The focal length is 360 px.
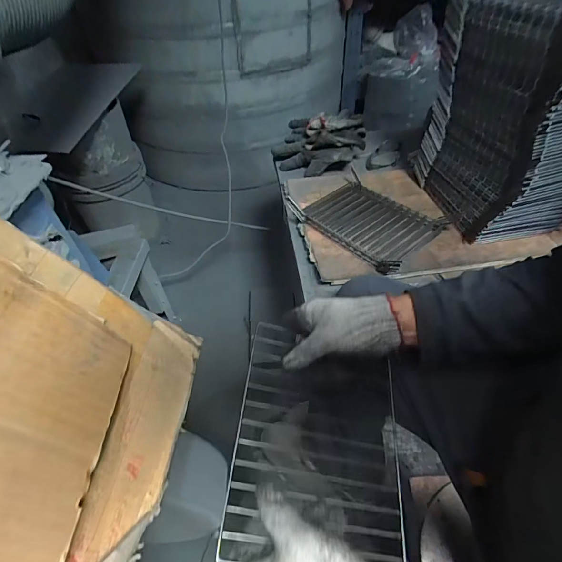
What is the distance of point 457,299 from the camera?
16.10 inches

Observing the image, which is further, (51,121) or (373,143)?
(51,121)

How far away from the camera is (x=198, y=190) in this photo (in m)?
1.717

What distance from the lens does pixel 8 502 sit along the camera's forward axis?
161 mm

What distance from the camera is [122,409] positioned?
238 millimetres

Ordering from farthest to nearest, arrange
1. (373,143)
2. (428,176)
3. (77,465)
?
(373,143), (428,176), (77,465)

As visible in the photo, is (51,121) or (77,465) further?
(51,121)

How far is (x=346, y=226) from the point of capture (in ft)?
2.558

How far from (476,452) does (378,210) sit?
0.541 meters

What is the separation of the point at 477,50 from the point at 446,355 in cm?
60.6

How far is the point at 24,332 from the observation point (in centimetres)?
20.2

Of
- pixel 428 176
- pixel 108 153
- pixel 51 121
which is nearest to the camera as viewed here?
pixel 428 176

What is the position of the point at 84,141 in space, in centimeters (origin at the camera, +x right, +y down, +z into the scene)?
(-59.2, -42.1, 108.2)

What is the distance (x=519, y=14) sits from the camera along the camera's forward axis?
1.954ft

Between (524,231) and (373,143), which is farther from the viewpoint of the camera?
(373,143)

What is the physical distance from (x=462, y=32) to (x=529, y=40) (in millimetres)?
151

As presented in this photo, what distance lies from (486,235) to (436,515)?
637 mm

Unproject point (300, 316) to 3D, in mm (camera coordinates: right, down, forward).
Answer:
(25, 45, 454)

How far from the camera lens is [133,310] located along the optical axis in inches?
11.10

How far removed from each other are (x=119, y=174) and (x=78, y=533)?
1221 mm

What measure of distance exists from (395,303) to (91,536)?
344 millimetres

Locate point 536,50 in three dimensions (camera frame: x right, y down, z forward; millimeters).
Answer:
(409, -369, 577)

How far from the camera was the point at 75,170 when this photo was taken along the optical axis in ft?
3.716
